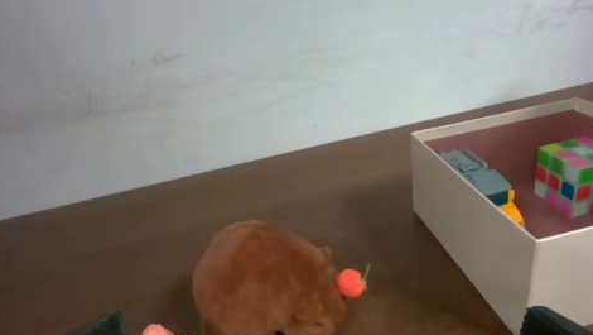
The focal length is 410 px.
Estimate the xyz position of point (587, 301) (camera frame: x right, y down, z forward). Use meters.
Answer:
(0.196, 0.090, 0.255)

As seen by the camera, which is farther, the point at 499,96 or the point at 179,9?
the point at 499,96

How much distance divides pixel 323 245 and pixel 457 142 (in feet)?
0.564

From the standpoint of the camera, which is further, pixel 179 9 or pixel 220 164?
pixel 220 164

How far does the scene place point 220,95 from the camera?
0.585 metres

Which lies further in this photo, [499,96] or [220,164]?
[499,96]

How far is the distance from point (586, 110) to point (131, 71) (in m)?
0.537

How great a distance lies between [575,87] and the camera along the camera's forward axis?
69.2 cm

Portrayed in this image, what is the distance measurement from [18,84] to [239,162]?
0.288 meters

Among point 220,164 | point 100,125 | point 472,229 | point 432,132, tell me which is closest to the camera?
point 472,229

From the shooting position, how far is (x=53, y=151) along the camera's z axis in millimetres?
571

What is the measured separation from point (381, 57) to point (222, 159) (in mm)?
282

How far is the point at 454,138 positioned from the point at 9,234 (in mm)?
560

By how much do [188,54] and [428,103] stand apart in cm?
37.1

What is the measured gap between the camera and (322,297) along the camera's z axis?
28.7 cm

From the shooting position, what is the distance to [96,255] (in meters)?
0.470

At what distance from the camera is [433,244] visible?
15.11 inches

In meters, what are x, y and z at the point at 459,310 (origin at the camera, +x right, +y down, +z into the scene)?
(0.128, 0.112, 0.307)

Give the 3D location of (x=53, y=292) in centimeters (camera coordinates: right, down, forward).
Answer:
(-24.3, 12.6, 42.4)

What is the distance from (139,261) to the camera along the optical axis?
44.8 centimetres

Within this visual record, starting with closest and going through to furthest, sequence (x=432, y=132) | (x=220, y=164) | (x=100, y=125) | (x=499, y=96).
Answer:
(x=432, y=132) < (x=100, y=125) < (x=220, y=164) < (x=499, y=96)

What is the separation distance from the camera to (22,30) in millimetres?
513

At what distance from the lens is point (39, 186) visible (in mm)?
585
